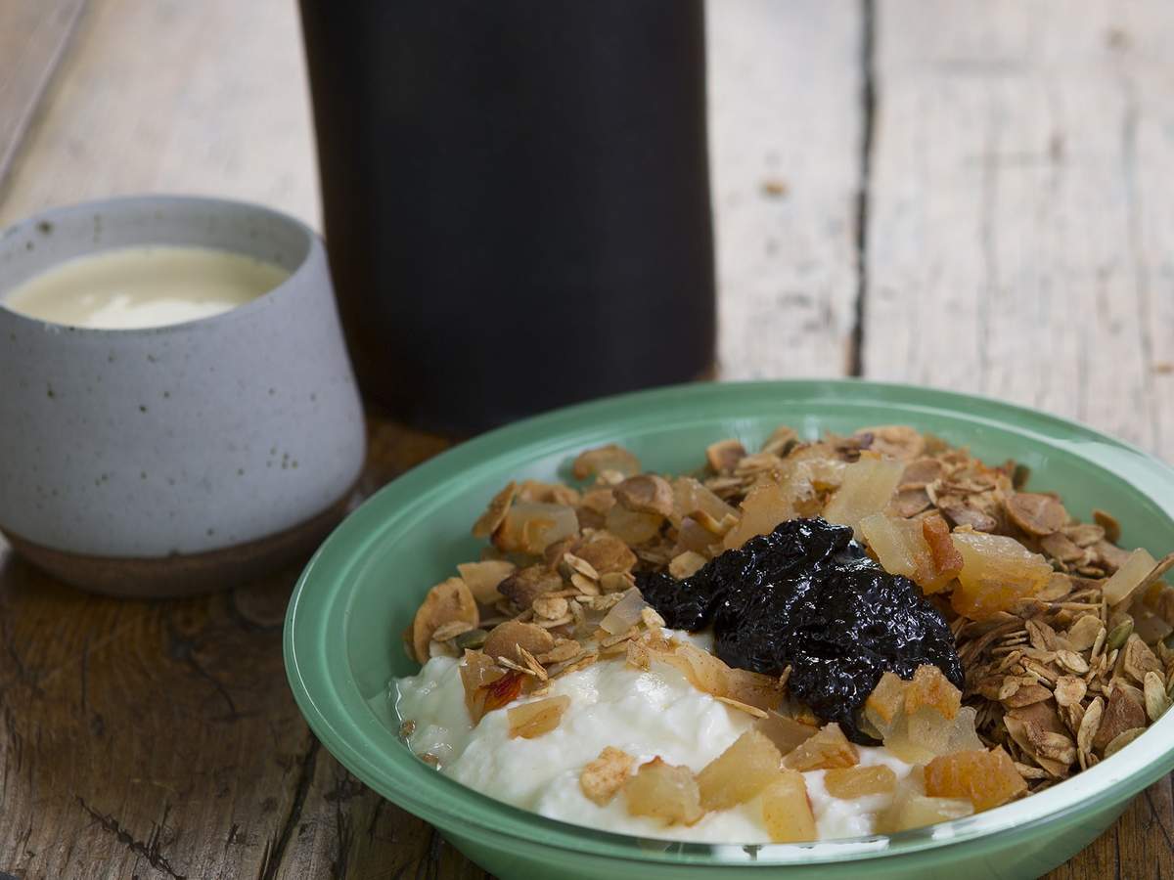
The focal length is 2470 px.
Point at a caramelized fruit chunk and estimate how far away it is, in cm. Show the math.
Pixel: (921, 716)
Edge pixels: (867, 699), (980, 740)
Size in pixels = √((980 - 867)² + (740 - 699)²) = 120 px
True size ≈ 2.4 cm
Distance from the camera = focal length · true size / size in pixels = 2470 · 2.4 / 120 = 49.4 cm
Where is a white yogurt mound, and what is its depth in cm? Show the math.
Pixel: (595, 727)
Edge pixels: (398, 710), (887, 798)
Size in pixels = √((887 - 398)² + (798 - 710)²) = 497 px
True size ≈ 9.7 cm
Distance from the camera = focal length · true size / size in pixels = 2470 · 9.7 / 497 = 48.2 cm
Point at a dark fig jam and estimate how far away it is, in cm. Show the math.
Pixel: (810, 617)
Edge pixels: (636, 575), (958, 659)
Size in pixels = √((958 - 636)² + (659 - 575)²) = 333 px
True size ≈ 6.7 cm
Distance from the camera = focal length · true size / size in pixels = 2470 · 6.7 / 333 = 49.7 cm
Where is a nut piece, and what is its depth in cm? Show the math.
Pixel: (441, 612)
Edge pixels: (412, 649), (466, 586)
Size in pixels = √((466 - 412)² + (649 - 586)²) = 83 px
True size ≈ 1.8 cm
Distance from the camera = focal length · true size / size in pixels = 2470 · 1.8 / 83 = 53.6 cm
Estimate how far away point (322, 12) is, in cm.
61.9
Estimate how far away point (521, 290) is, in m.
0.64
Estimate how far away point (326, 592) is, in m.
0.54
